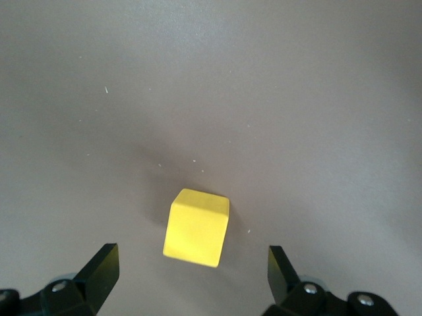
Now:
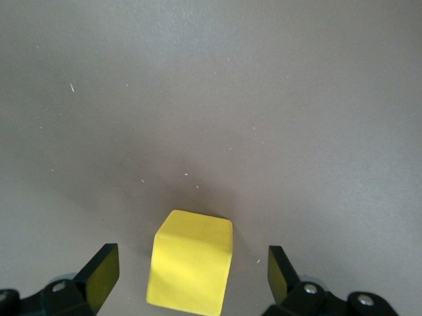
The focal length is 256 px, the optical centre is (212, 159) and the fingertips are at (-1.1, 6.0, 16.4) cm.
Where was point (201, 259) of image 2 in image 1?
[205, 222]
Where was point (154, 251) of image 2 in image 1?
[170, 215]
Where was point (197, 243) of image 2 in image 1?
[202, 211]
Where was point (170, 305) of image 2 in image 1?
[181, 257]
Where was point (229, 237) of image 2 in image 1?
[227, 208]
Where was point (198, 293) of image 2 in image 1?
[202, 248]
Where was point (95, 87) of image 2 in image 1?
[125, 90]
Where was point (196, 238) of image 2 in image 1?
[201, 207]
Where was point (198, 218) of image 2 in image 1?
[203, 195]
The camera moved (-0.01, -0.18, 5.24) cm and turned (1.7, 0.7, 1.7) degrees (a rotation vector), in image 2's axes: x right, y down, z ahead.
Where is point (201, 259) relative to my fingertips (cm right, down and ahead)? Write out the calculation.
In image 1: (205, 222)
Lens distortion: small
Corrected for the turn = (205, 222) rotated by (-1.7, -0.7, -1.7) degrees = (204, 230)
Shift in y = 230 - 259 = -29 px
Pixels from centre = 230 - 159 = 71 px
Depth = (focal length * move down - pixels from centre * move ahead) / shift = (256 * (-0.18) - 71 * 5.24) / (-29) = (-46.08 - 372.04) / (-29) = -418.12 / (-29) = 14.4 cm
Right of the camera = (x - centre x) * depth / focal length = (201 - 212) * 14.4 / 256 = -0.6 cm
Down from the camera = (y - centre y) * depth / focal length = (259 - 159) * 14.4 / 256 = 5.6 cm
Offset = (right, down, depth) - fingertips = (-0.6, 5.6, 14.4) - (-1.1, 6.0, 16.4) = (0.5, -0.4, -2.0) cm
Between the fingers? yes
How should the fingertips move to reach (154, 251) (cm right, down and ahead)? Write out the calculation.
In image 1: (170, 215)
Lens distortion: small
Corrected for the turn = (170, 215) rotated by (-1.7, -0.7, -1.7) degrees = (168, 224)
Shift in y = 224 - 251 = -27 px
Pixels from centre = 224 - 159 = 65 px
Depth = (focal length * move down - pixels from centre * move ahead) / shift = (256 * (-0.18) - 65 * 5.24) / (-27) = (-46.08 - 340.6) / (-27) = -386.68 / (-27) = 14.3 cm
Right of the camera = (x - centre x) * depth / focal length = (154 - 212) * 14.3 / 256 = -3.2 cm
Down from the camera = (y - centre y) * depth / focal length = (251 - 159) * 14.3 / 256 = 5.1 cm
Offset = (right, down, depth) - fingertips = (-3.2, 5.1, 14.3) - (-1.1, 6.0, 16.4) = (-2.1, -0.9, -2.1) cm
Between the fingers? maybe
